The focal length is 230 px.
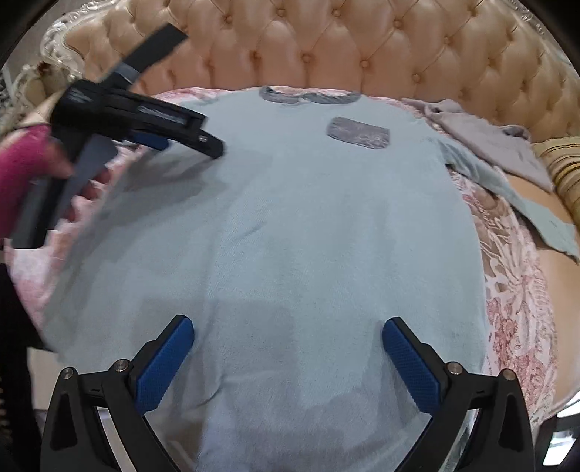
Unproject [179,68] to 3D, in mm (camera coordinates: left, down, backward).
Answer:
(315, -494, -475)

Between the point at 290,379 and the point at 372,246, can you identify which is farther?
the point at 372,246

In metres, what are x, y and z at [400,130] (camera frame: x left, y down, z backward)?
(-0.138, -0.134, -0.243)

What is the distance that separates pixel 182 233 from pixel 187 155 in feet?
0.362

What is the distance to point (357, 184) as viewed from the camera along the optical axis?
0.575 ft

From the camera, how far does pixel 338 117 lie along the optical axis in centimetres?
25.8

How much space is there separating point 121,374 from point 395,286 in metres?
0.142

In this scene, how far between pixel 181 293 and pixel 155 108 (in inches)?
5.40

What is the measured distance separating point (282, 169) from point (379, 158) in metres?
0.094

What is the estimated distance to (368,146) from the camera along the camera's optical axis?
0.702ft

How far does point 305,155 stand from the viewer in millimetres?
202

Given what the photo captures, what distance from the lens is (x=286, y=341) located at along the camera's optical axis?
4.27 inches

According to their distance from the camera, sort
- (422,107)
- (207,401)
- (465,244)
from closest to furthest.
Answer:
(207,401) → (465,244) → (422,107)

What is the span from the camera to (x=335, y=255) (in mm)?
137

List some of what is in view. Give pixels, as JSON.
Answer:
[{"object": "grey garment", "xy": [487, 140]}, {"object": "magenta sleeve", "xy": [21, 173]}, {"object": "tufted peach headboard", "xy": [328, 44]}]

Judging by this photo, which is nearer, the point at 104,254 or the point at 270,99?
the point at 104,254

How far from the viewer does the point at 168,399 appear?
0.087 m

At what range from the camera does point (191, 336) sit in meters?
0.101
